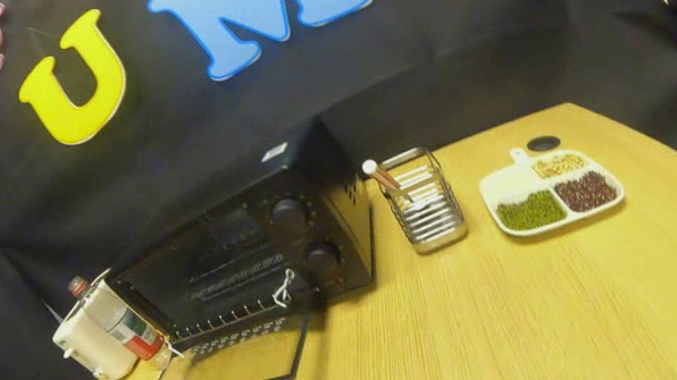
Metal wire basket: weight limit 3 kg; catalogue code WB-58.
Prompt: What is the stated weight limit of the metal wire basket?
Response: The stated weight limit of the metal wire basket is 3 kg.

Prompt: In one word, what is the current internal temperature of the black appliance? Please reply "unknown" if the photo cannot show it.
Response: Unknown

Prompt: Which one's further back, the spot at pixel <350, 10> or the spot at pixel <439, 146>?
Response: The spot at pixel <439, 146>

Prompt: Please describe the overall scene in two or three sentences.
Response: A tilted view shows a light wooden table set against a dark backdrop decorated with large yellow and blue letters. On the table are a black toaster oven with its door open, a metal wire basket, and a white divided dish holding green, dark red and pale yellow contents. A clear bottle with a red cap and a white appliance stand at the lower left.

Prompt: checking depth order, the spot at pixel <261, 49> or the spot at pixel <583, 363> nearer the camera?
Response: The spot at pixel <583, 363>

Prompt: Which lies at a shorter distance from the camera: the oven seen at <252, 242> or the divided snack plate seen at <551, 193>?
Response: The divided snack plate

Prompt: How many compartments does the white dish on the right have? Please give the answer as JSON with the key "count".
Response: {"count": 3}

